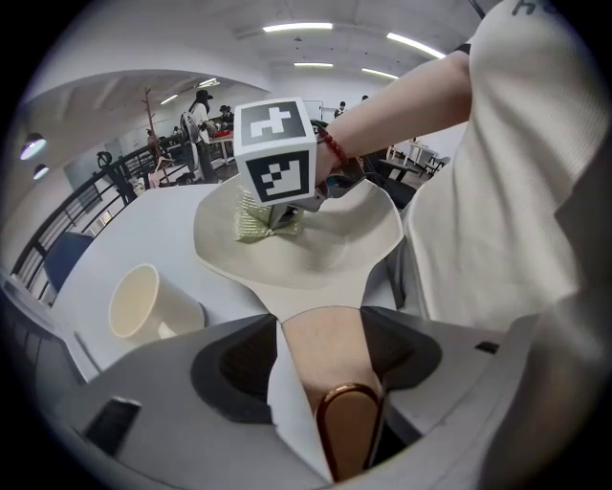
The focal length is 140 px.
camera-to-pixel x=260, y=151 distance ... 3.8 inches
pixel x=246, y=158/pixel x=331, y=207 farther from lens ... pixel x=331, y=207
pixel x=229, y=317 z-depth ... 6.5 inches
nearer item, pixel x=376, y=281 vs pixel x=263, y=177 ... pixel x=263, y=177
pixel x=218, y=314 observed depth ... 6.5 inches
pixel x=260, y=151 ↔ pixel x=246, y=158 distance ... 0.5 inches
